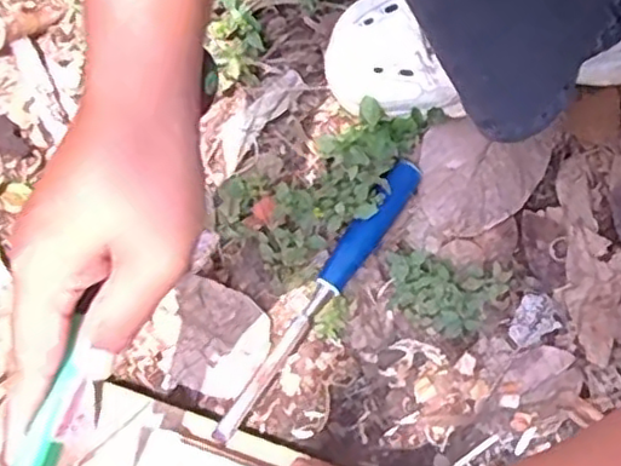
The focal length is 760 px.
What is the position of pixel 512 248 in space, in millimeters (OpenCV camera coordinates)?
(144, 11, 529)

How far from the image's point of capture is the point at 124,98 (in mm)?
308

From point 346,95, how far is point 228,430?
24.6 centimetres

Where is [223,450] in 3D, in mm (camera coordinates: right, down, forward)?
(-53, 136, 484)

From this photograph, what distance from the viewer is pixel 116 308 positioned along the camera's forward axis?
1.070ft

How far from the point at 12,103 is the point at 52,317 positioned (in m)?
0.34

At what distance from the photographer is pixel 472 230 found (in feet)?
1.75

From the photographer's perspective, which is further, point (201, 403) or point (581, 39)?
point (201, 403)

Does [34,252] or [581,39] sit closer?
[34,252]

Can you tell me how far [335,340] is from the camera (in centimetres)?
53.6

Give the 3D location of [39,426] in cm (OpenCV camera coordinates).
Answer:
(-11.3, 8.1, 33.6)

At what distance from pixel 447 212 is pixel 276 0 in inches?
8.67

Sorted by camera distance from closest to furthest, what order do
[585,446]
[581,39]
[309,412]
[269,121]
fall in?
1. [585,446]
2. [581,39]
3. [309,412]
4. [269,121]

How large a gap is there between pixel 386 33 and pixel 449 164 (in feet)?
0.34

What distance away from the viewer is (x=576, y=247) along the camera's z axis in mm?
518

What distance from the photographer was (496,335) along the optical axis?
0.52 m

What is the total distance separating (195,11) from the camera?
0.31m

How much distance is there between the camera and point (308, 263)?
0.55m

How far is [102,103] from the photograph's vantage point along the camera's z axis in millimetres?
312

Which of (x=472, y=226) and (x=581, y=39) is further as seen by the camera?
(x=472, y=226)

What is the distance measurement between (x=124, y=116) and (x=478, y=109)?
0.22 metres

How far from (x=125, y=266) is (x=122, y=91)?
7.0 centimetres

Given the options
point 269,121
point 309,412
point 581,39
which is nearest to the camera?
point 581,39
